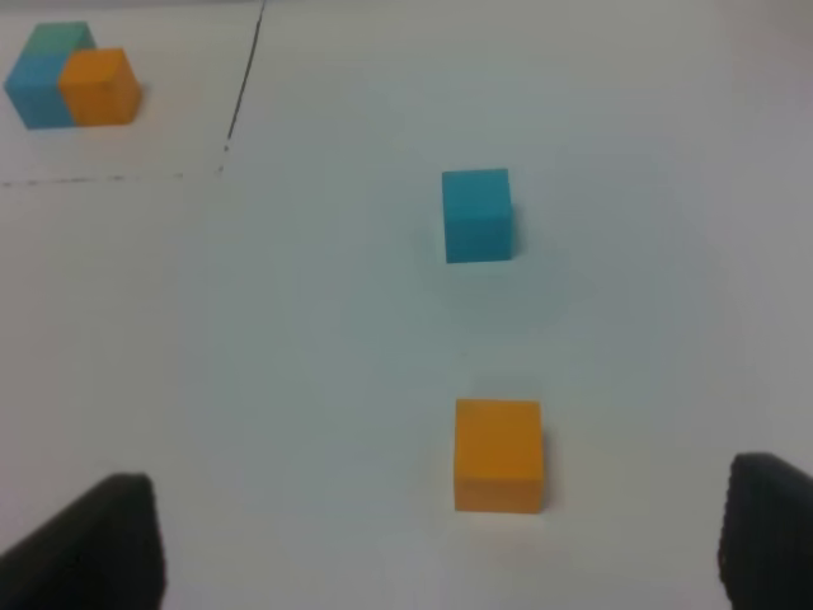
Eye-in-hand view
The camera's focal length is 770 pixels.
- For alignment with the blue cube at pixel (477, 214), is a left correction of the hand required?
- no
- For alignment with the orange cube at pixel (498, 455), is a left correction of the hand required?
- no
